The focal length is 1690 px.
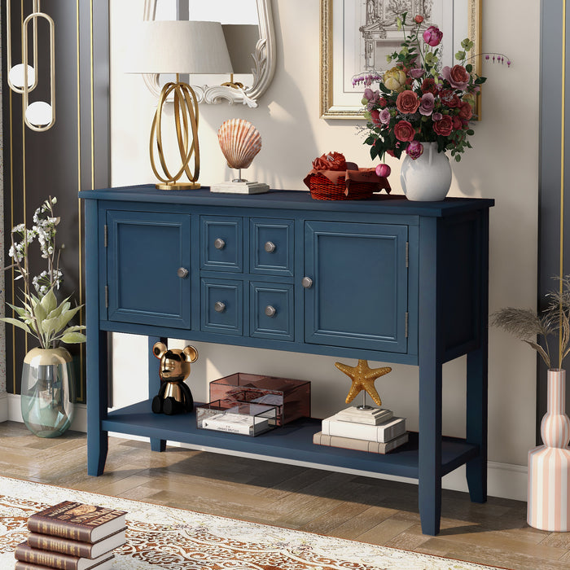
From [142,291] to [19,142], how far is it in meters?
1.64

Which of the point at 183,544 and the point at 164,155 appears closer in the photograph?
the point at 183,544

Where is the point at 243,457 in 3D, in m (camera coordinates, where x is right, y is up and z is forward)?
(-0.17, -0.70, 6.87)

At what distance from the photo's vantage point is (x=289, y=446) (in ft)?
19.0

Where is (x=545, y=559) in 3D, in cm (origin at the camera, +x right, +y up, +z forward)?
(79, -83, 511)

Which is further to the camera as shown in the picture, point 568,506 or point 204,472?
point 204,472

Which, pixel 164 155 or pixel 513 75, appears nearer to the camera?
pixel 513 75

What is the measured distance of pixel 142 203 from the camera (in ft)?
19.8

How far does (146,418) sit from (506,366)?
141 centimetres

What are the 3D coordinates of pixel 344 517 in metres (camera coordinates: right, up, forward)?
(0.20, -0.78, 5.70)

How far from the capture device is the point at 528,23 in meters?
5.67

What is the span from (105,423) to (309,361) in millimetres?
817

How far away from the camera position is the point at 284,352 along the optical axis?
6633 millimetres

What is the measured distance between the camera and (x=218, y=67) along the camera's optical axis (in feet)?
20.2

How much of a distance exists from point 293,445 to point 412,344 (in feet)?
2.46

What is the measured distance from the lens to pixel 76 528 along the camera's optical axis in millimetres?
4624

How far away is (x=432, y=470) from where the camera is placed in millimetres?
5342

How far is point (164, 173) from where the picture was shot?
657 cm

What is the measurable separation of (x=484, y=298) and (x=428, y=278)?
601 millimetres

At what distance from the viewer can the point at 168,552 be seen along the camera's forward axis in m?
5.15

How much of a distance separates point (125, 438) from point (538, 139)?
8.18 feet
